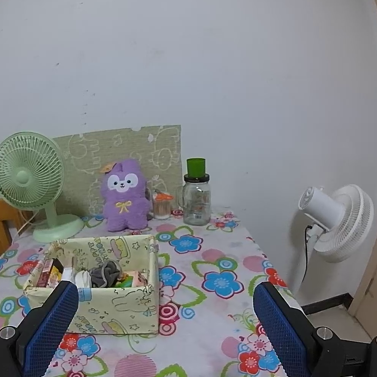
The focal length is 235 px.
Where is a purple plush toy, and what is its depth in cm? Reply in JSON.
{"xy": [125, 196], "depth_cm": 65.4}
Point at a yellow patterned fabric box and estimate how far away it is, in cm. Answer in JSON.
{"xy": [114, 311], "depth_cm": 29.8}
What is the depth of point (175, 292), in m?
0.418
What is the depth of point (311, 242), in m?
0.701
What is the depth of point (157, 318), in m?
0.312
